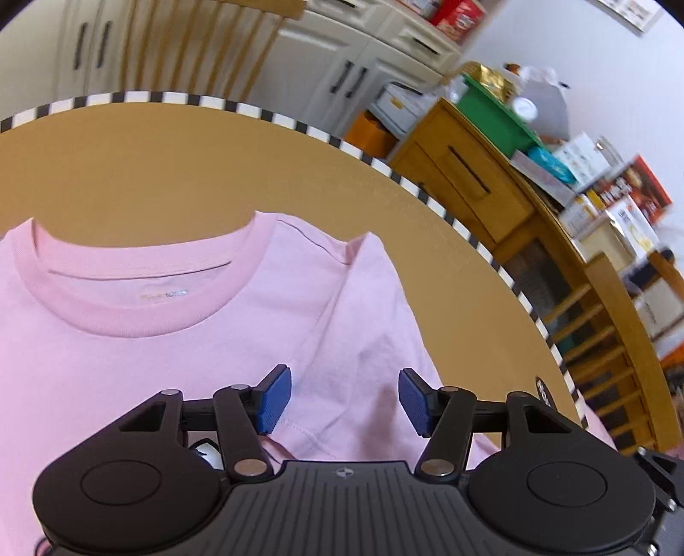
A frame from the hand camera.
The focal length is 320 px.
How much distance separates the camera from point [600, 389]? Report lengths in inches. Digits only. 21.4
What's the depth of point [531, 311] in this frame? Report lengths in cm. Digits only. 41.1
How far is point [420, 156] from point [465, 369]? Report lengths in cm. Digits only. 75.9
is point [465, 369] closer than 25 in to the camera Yes.
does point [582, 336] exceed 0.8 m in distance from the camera No.
